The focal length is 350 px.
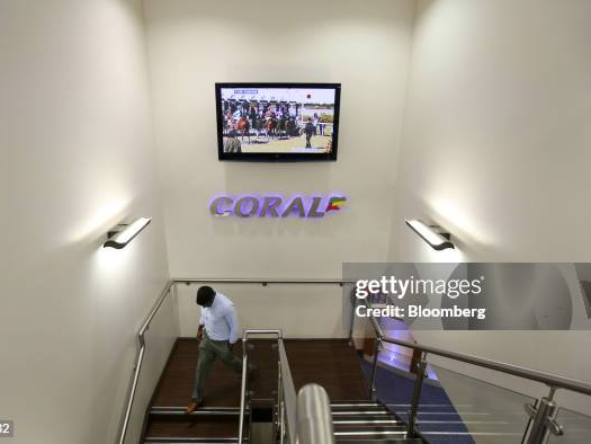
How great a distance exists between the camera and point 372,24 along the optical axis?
451 cm

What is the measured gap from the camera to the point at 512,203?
2719 millimetres

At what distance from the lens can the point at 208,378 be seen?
4.88 metres

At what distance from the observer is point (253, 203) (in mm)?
5172

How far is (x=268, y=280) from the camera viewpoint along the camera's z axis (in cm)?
555

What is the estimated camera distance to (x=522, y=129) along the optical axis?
8.52 feet

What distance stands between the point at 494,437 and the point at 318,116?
151 inches

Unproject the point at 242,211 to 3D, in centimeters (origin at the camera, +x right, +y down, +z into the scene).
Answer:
(-80, -16, 520)

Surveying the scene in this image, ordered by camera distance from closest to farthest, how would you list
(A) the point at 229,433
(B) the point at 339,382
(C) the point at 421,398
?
1. (C) the point at 421,398
2. (A) the point at 229,433
3. (B) the point at 339,382

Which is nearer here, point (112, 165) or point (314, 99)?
point (112, 165)

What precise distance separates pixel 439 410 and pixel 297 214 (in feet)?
10.1

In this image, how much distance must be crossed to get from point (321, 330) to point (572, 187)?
4.45 metres

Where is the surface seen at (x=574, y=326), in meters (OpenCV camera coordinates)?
(1.74, 0.65, 2.26)

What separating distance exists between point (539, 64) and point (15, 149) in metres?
3.42

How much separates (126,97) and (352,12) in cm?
297

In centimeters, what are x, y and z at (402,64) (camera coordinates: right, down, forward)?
(141, -209, 469)

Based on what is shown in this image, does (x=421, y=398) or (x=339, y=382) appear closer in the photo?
(x=421, y=398)

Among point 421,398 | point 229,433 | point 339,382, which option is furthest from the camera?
point 339,382

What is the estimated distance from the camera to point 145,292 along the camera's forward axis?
4.32 metres

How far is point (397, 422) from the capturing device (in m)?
3.33

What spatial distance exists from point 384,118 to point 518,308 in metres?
3.06

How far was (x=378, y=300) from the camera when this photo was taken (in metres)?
5.38

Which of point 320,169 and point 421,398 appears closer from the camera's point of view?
point 421,398
